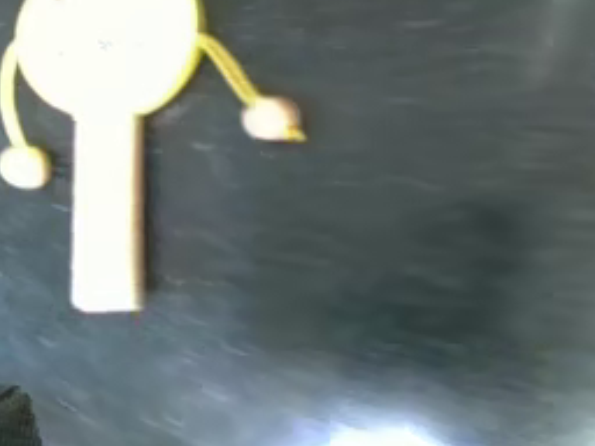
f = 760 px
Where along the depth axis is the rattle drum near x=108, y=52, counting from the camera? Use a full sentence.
The range from the camera to the rattle drum near x=108, y=52 is 20.6 cm.

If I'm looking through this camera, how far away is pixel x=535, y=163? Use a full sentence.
The distance from the camera to pixel x=535, y=163 is 19.6 cm.

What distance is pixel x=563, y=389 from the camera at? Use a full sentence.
The z-distance from the camera to pixel x=563, y=389 is 19.2 cm.

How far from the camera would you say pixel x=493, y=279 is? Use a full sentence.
Pixel x=493, y=279 sits 19.7 cm from the camera.

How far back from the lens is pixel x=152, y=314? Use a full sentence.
The photo places pixel x=152, y=314 at a depth of 21.5 cm.

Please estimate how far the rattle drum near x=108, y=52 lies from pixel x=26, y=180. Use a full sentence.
The Euclidean distance from the rattle drum near x=108, y=52 to pixel x=26, y=180 measures 4.2 cm.

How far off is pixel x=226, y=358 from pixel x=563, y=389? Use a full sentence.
The Euclidean distance from pixel x=563, y=389 to pixel x=226, y=358 measures 8.9 cm.

